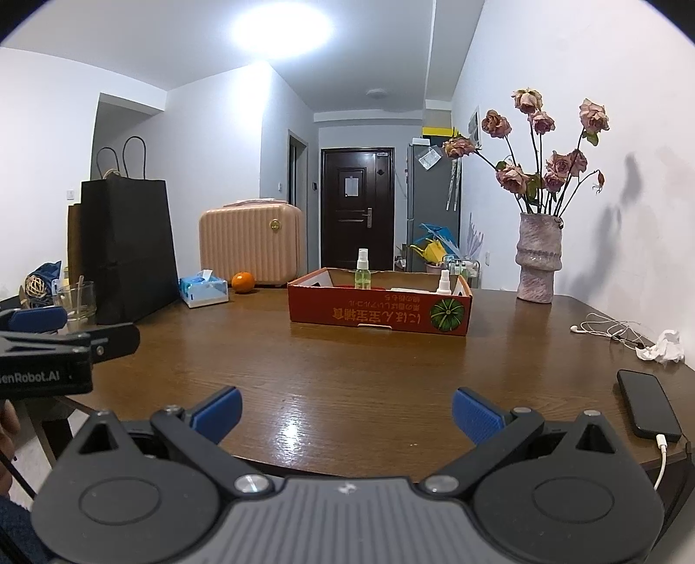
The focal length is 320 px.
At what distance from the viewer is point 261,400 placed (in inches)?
12.93

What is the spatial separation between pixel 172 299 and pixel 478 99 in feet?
8.065

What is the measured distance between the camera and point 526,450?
0.234 ft

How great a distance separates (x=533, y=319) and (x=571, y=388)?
0.306 metres

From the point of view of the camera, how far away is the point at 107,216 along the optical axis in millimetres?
494

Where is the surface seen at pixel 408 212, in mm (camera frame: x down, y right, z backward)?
(-1046, 620, -3220)

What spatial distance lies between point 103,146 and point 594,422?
193.99 inches

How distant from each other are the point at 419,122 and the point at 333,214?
79.42 inches

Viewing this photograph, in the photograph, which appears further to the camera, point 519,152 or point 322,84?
point 322,84

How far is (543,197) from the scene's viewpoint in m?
0.697

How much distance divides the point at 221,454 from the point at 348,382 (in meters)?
0.314

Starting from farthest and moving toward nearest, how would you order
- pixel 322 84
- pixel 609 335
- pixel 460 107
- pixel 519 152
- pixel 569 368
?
1. pixel 322 84
2. pixel 460 107
3. pixel 519 152
4. pixel 609 335
5. pixel 569 368

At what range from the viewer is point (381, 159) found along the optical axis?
4.609m

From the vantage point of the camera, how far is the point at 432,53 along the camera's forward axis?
2119mm

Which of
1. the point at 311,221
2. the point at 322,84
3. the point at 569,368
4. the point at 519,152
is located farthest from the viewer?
the point at 311,221

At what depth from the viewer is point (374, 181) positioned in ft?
15.520

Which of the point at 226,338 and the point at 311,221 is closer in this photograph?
the point at 226,338

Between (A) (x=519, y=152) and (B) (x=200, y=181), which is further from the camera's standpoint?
(B) (x=200, y=181)

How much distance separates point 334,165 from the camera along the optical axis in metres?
4.749

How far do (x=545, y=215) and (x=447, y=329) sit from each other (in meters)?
0.458

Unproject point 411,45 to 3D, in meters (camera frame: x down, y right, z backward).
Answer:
(-2.541, 0.591, -2.245)

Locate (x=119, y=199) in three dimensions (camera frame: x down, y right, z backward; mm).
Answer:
(-233, -474, -513)

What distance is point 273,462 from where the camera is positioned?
0.776 ft
